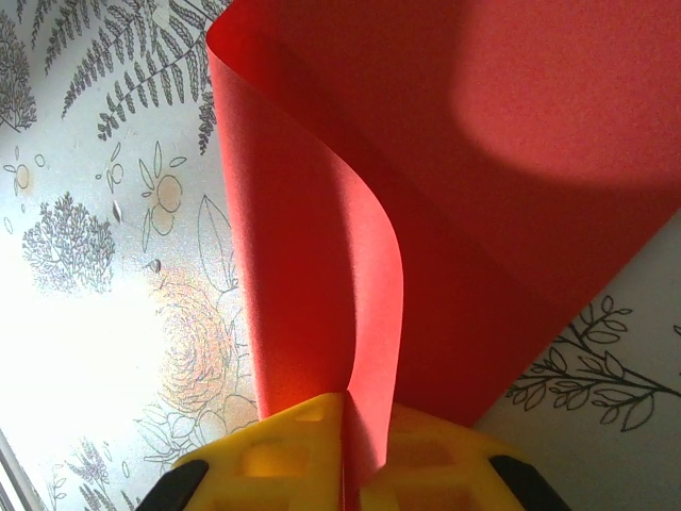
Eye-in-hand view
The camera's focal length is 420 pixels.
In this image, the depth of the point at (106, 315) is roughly 14 cm.
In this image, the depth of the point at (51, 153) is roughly 14 cm.
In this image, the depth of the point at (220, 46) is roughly 10 cm.
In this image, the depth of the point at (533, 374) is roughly 8 cm.
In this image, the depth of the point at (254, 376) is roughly 11 cm.
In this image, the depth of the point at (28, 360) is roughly 16 cm.
